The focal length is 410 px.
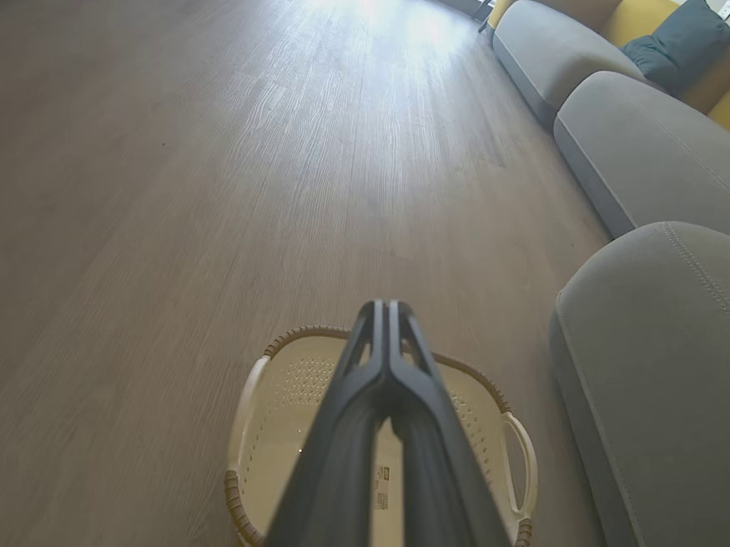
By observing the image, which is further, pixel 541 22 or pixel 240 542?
pixel 541 22

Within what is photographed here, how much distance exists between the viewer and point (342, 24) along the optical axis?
1815 millimetres

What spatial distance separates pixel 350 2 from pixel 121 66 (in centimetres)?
157.1

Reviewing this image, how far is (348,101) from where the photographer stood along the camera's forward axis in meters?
1.28

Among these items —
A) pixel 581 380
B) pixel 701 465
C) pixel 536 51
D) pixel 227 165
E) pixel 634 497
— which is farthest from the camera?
pixel 536 51

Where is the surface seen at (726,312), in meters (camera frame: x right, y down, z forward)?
(0.429, 0.047, 0.445)

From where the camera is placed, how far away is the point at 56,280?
1.952 feet

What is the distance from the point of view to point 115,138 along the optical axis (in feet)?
2.73

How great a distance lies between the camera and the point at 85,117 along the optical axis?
0.84m

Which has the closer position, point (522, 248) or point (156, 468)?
point (156, 468)

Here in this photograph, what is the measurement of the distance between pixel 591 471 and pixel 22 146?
1.08 meters

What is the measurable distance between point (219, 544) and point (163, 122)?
0.83 meters

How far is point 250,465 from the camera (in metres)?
0.48

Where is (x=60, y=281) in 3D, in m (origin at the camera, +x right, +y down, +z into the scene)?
(-0.428, 0.011, 0.597)

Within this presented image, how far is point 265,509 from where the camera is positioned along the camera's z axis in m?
0.45

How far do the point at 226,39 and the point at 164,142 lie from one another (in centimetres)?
64.6

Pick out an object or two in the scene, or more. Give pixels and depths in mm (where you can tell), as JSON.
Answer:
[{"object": "basket", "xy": [267, 393]}, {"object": "seat", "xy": [701, 376], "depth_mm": 434}, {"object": "dark cushion", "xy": [680, 37], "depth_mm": 1543}]

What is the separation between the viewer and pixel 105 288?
610 millimetres
